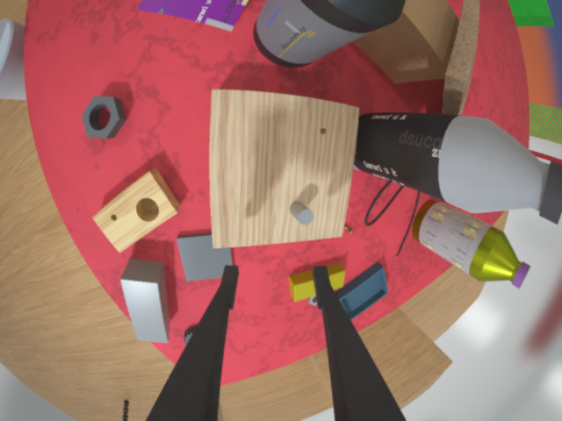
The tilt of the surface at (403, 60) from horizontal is 90°.
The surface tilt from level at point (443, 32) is 0°.
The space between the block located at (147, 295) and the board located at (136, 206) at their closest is 0.016 m.
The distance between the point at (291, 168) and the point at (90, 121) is 0.163 m.
